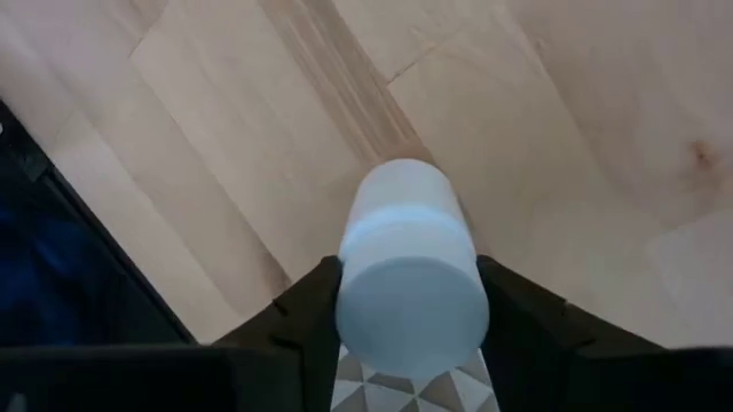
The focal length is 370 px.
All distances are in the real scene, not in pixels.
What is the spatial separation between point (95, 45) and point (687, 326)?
0.840 feet

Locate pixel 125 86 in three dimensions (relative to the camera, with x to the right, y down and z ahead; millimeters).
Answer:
(-106, -53, 161)

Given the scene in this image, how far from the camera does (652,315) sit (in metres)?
0.131

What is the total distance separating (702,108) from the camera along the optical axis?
0.341ft

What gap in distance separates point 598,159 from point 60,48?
0.223 metres

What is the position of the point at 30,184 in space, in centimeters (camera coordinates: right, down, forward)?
(-18.7, -1.2, 20.3)

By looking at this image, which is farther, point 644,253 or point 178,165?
point 178,165

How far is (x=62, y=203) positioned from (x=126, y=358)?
224 mm

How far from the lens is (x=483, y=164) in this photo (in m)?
0.128

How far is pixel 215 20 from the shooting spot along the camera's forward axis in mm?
137

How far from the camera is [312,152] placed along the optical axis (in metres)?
0.146

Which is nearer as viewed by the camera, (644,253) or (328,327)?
(328,327)

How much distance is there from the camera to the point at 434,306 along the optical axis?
0.274ft

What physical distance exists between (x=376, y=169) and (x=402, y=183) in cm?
2.2

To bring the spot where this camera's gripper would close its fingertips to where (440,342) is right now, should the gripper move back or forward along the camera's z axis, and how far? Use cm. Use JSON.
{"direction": "back", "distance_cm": 2.3}

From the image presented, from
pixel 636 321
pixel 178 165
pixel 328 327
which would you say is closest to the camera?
pixel 328 327

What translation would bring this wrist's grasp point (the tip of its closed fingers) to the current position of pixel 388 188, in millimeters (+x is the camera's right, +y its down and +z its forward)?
(-4, -24, 6)

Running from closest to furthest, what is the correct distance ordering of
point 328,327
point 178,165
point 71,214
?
point 328,327 → point 178,165 → point 71,214

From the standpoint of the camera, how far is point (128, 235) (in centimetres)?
19.7

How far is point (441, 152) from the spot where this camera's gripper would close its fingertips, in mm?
46

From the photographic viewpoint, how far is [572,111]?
0.373ft

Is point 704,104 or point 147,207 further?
point 147,207

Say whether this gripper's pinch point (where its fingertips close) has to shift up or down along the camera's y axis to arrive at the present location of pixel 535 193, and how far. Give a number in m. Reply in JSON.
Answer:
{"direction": "up", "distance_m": 0.023}

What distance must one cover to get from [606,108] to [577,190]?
2.7cm

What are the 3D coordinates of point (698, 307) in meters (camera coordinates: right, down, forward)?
(0.113, 0.034, 0.125)

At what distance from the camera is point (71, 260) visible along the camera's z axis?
0.720 ft

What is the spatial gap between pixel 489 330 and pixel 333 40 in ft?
0.339
